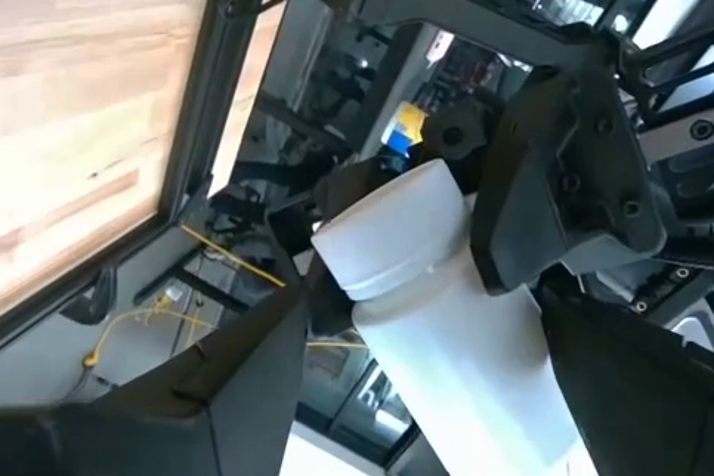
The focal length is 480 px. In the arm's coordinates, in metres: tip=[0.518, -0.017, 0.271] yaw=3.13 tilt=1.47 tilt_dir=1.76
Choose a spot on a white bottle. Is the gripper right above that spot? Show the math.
White bottle: pixel (456, 340)
Going straight down, the gripper lands at: (345, 257)
Gap right in the image ≈ -0.003 m
Gap up in the image ≈ 0.011 m, ignoring height (the point only appears below the landing spot because of the viewpoint)
Image right, in the arm's axes = (cos(yaw), sin(yaw)) = (cos(3.13), sin(3.13)) = (-1.000, 0.012)
Image up, in the arm's axes = (-sin(yaw), cos(yaw)) = (-0.012, -1.000)
Move = gap right × image right + gap up × image up = -0.003 × (-1.000, 0.012) + 0.011 × (-0.012, -1.000) = (0.003, -0.011) m
Target = tip + move = (0.518, -0.017) + (0.003, -0.011) = (0.521, -0.028) m
Distance to move = √(0.003² + (-0.011)²) = 0.011 m
Lined up (within 0.02 m)? 0.011 < 0.02, so yes
